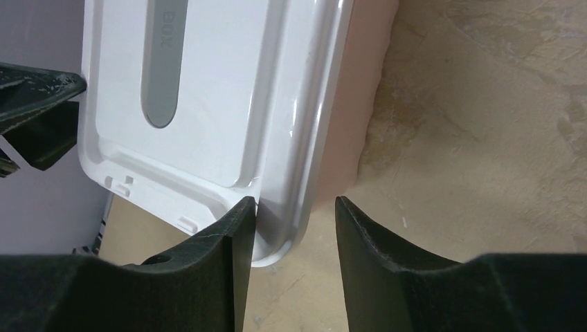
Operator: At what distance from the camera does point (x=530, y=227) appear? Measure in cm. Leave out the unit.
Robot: 21.6
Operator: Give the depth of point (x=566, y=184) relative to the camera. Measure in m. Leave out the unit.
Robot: 0.205
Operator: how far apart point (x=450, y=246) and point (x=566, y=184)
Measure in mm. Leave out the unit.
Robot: 90
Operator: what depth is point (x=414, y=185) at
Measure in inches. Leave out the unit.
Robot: 10.1
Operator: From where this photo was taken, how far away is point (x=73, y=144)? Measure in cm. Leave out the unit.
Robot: 26.6
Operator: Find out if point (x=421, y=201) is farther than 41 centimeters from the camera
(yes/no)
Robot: no
